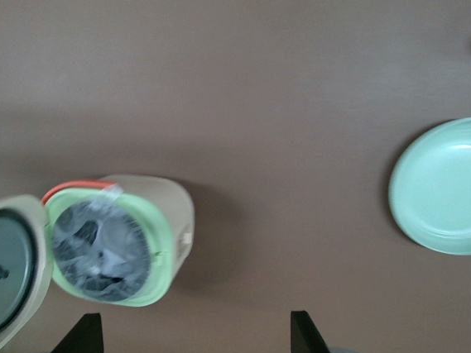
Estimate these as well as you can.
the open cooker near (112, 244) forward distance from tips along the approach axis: 9 in
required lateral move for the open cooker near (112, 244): left
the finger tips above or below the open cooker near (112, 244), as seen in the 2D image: below
